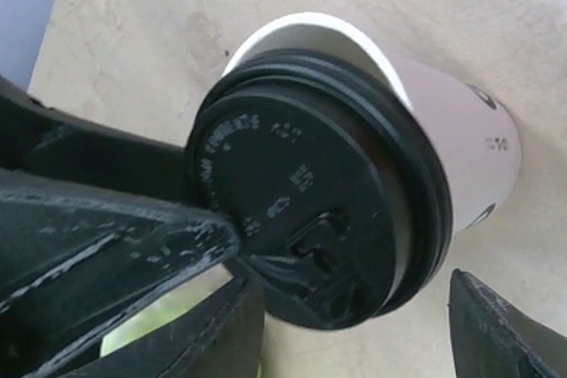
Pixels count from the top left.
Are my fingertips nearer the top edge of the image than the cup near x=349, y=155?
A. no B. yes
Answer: A.
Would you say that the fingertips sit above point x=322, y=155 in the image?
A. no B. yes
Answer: A.
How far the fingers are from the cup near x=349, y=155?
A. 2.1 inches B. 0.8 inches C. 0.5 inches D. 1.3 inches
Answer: D.
